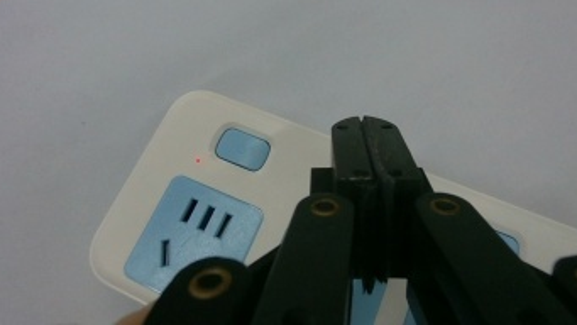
Please report the distance between the lens and the power strip. Measure in centimeters. -> roughly 12.0 centimeters
Please report the distance between the lens and the blue button. Measure in centimeters. -> roughly 12.6 centimeters
I'm curious how wide the blue button is. Measure in centimeters. -> roughly 1.2 centimeters
Give me the longest visible dimension of the blue button. Measure in centimeters. -> roughly 1.9 centimeters
